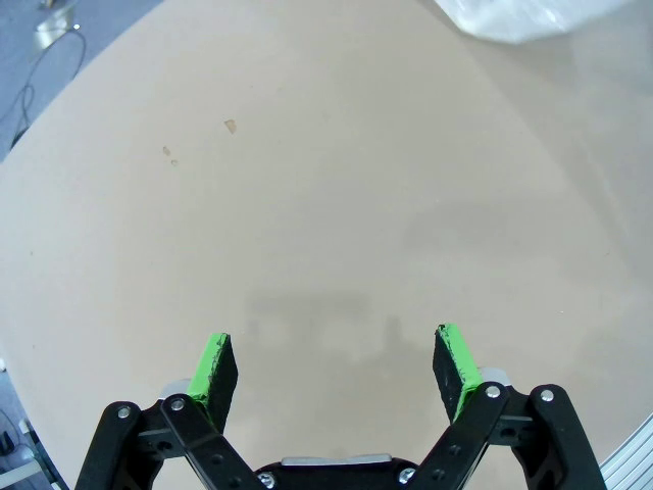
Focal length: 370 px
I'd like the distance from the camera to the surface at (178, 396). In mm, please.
95 millimetres

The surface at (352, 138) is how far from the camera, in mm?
258 millimetres

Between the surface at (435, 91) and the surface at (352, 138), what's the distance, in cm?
7.5 centimetres

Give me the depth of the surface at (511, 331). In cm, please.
23.1 centimetres

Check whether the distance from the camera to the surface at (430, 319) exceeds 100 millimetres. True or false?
True

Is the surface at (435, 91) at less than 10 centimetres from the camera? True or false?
False

